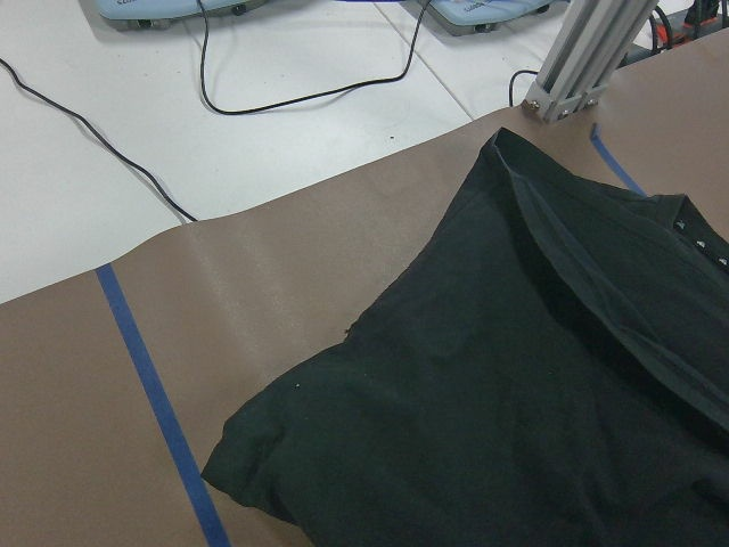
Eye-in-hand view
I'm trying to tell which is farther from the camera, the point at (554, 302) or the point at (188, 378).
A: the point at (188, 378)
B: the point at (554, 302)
B
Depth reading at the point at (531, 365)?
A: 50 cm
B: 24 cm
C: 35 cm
C
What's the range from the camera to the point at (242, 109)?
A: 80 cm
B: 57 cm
B
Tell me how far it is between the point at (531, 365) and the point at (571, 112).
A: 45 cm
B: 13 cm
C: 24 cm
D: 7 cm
C
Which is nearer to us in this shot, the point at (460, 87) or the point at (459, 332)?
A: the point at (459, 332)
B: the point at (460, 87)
A
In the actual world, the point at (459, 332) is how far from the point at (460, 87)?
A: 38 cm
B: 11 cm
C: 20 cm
A
